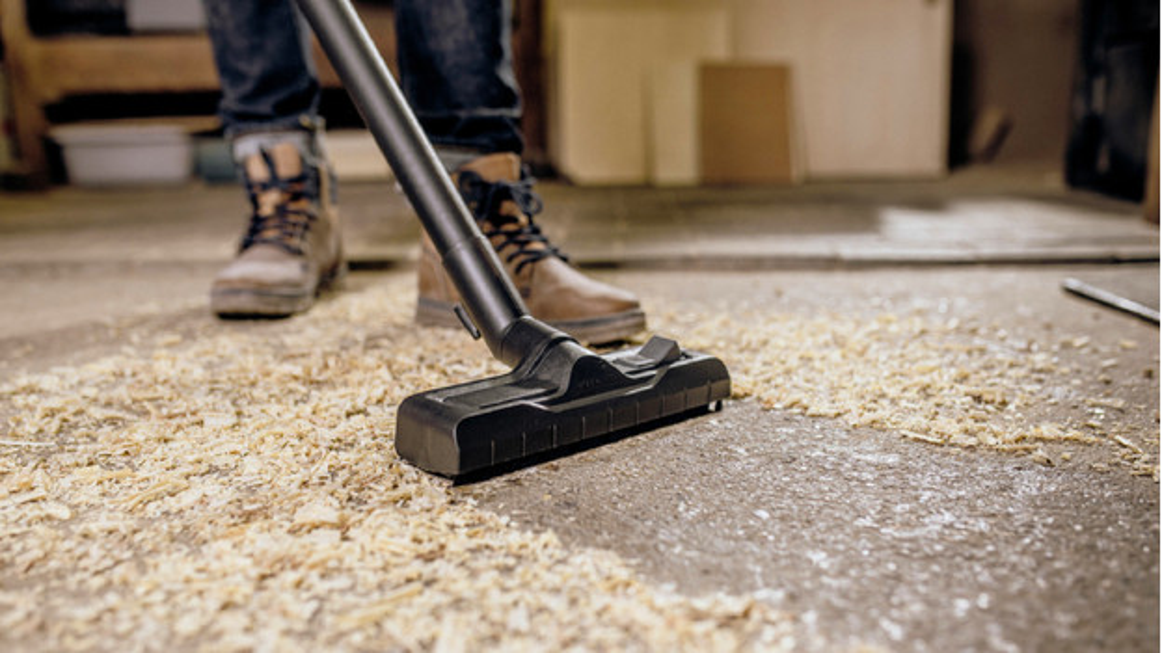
the vacuum cleaner floor nozzle @ (555, 404) span: 0.24 meters.
farther one between the white plastic container @ (125, 153) and the brown work boot @ (526, 261): The white plastic container.
further back: the vacuum cleaner floor nozzle @ (555, 404) or the metal rod on floor @ (1110, 300): The metal rod on floor.
